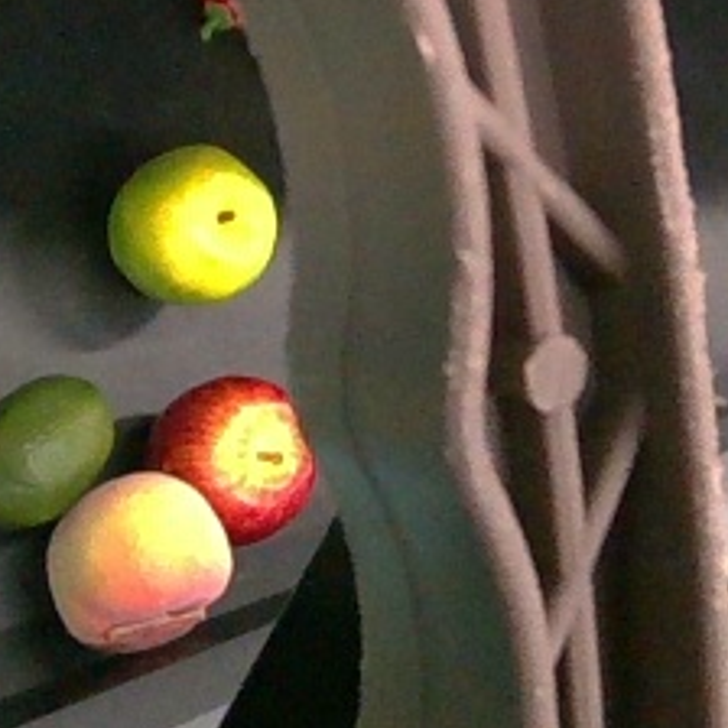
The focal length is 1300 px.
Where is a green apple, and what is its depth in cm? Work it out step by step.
Pixel: (190, 219)
Endpoints: (137, 171), (249, 284)
Size in the image = √((249 − 137)² + (284 − 171)²) = 159 px
Physical size ≈ 7.8 cm
Distance = focal length × physical size / size in the image = 1300 × 7.8 / 159 = 63.8 cm
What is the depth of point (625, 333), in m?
0.072
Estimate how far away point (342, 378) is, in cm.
6.9
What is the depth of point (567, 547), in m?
0.068
